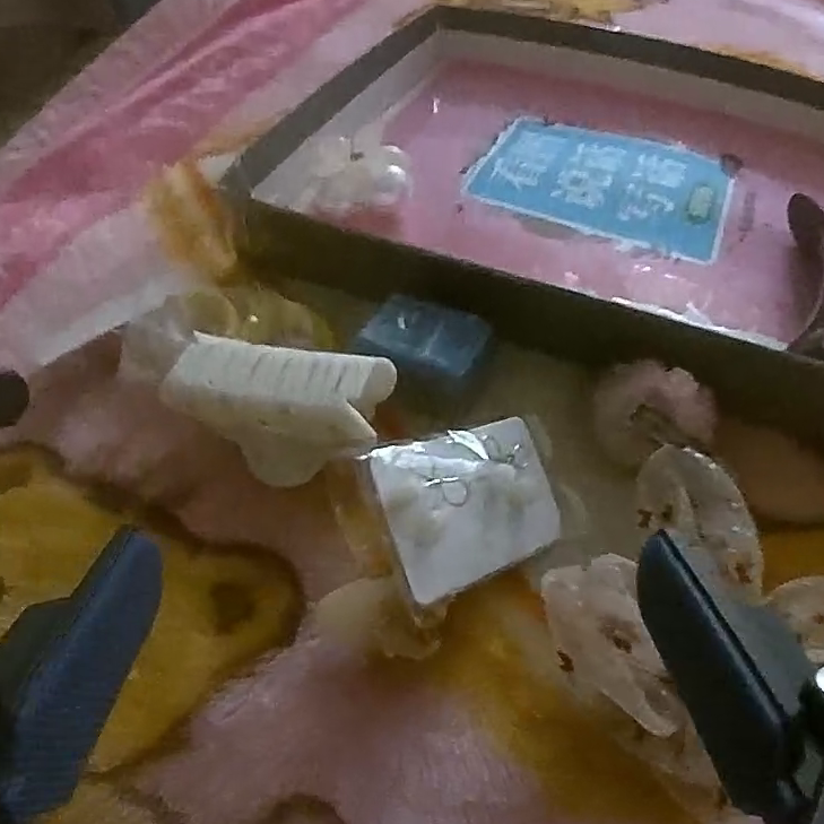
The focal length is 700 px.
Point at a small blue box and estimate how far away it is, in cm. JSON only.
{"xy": [433, 336], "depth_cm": 23.4}
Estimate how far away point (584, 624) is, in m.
0.14
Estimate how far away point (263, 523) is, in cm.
21.6
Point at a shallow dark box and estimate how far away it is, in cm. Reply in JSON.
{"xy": [586, 302], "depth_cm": 22.2}
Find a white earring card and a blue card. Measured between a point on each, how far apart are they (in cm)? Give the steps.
White earring card: pixel (463, 504), depth ~ 17.9 cm
Blue card: pixel (592, 189), depth ~ 31.4 cm
Gap in the image plane ~ 14.0 cm
Depth gap = 31.4 - 17.9 = 13.5 cm
Total distance = sqrt(gap in the image plane**2 + depth gap**2) = sqrt(14.0**2 + 13.5**2) = 19.4 cm
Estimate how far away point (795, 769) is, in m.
0.06
